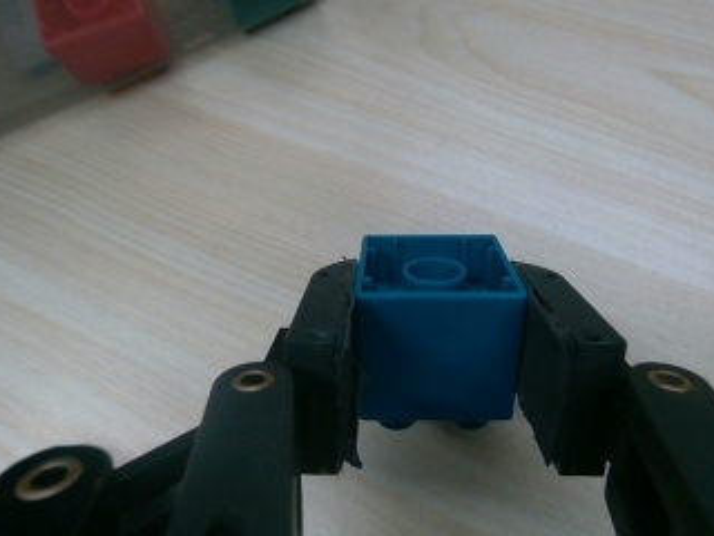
Tell me the distance from the camera to the blue brick at <438, 329>. [centimetres]
8.6
Can you measure the red brick at <97, 39> to the blue brick at <438, 329>? [centimetres]
14.2
Range to the red brick at <97, 39>? [centimetres]
15.4
